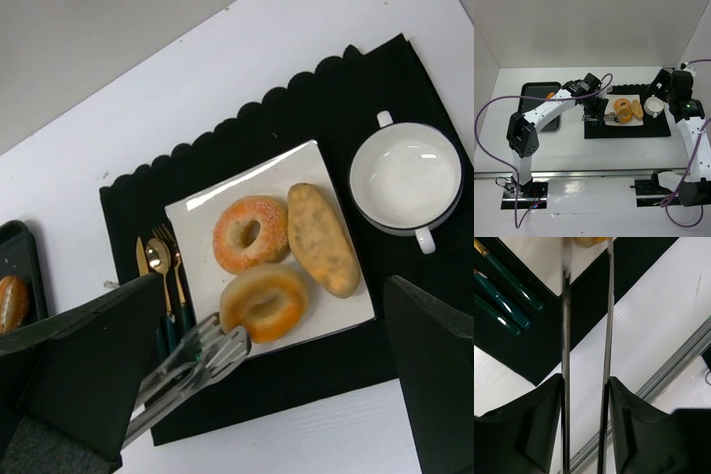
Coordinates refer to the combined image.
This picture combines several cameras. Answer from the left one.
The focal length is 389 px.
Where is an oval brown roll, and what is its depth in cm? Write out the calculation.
Location: (322, 240)
Edge pixels: (293, 186), (344, 297)
Apparent size = sqrt((344 - 293)^2 + (297 - 186)^2) = 122 px
Actual size: about 12.8 cm
Depth = focal length * actual size / apparent size = 389 * 12.8 / 122 = 40.8 cm
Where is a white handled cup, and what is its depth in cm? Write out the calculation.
Location: (404, 177)
Edge pixels: (381, 229), (432, 127)
Apparent size = sqrt((432 - 381)^2 + (229 - 127)^2) = 114 px
Actual size: about 11.0 cm
Depth = focal length * actual size / apparent size = 389 * 11.0 / 114 = 37.5 cm
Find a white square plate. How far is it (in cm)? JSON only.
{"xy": [196, 211], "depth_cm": 48.8}
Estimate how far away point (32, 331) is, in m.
0.091
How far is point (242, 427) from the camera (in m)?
0.450
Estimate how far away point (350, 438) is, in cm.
40.6
